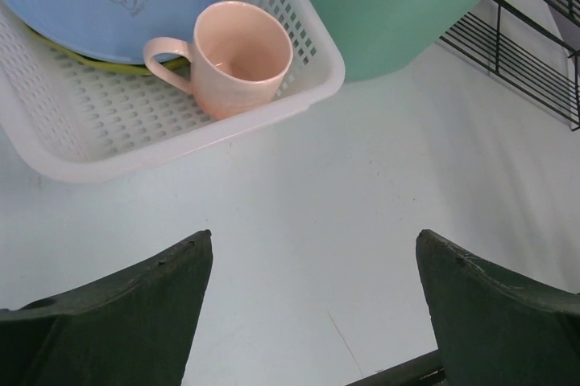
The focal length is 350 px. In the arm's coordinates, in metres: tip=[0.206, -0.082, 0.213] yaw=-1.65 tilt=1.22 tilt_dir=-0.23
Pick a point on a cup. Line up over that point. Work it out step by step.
Cup: at (240, 50)
Spot straight below the gripper: (234, 277)
Offset right in the picture ≈ -0.016 m
Offset up in the picture ≈ 0.228 m
Picture right, in the arm's axes = (cos(yaw), sin(yaw)) = (cos(-1.65), sin(-1.65)) = (-0.079, -0.997)
Picture up, in the arm's axes = (-sin(yaw), cos(yaw)) = (0.997, -0.079)
Move = offset right × picture right + offset up × picture up = -0.016 × (-0.079, -0.997) + 0.228 × (0.997, -0.079) = (0.229, -0.002) m
New position = tip + move = (0.206, -0.082) + (0.229, -0.002) = (0.435, -0.084) m
Distance to move = √(0.229² + (-0.002)²) = 0.229 m
Lined up before the move (within 0.02 m)? 0.229 ≥ 0.02, so no
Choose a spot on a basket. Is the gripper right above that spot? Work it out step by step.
Basket: at (97, 124)
Spot straight below the gripper: (234, 277)
Offset right in the picture ≈ -0.137 m
Offset up in the picture ≈ 0.135 m
Picture right, in the arm's axes = (cos(yaw), sin(yaw)) = (cos(-1.65), sin(-1.65)) = (-0.079, -0.997)
Picture up, in the arm's axes = (-sin(yaw), cos(yaw)) = (0.997, -0.079)
Move = offset right × picture right + offset up × picture up = -0.137 × (-0.079, -0.997) + 0.135 × (0.997, -0.079) = (0.145, 0.126) m
New position = tip + move = (0.206, -0.082) + (0.145, 0.126) = (0.351, 0.044) m
Distance to move = √(0.145² + 0.126²) = 0.192 m
Lined up (within 0.02 m)? 0.192 ≥ 0.02, so no
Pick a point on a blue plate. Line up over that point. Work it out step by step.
Blue plate: at (105, 28)
Spot straight below the gripper: (234, 277)
Offset right in the picture ≈ -0.145 m
Offset up in the picture ≈ 0.231 m
Picture right, in the arm's axes = (cos(yaw), sin(yaw)) = (cos(-1.65), sin(-1.65)) = (-0.079, -0.997)
Picture up, in the arm's axes = (-sin(yaw), cos(yaw)) = (0.997, -0.079)
Move = offset right × picture right + offset up × picture up = -0.145 × (-0.079, -0.997) + 0.231 × (0.997, -0.079) = (0.242, 0.126) m
New position = tip + move = (0.206, -0.082) + (0.242, 0.126) = (0.448, 0.044) m
Distance to move = √(0.242² + 0.126²) = 0.273 m
Lined up before the move (within 0.02 m)? 0.273 ≥ 0.02, so no
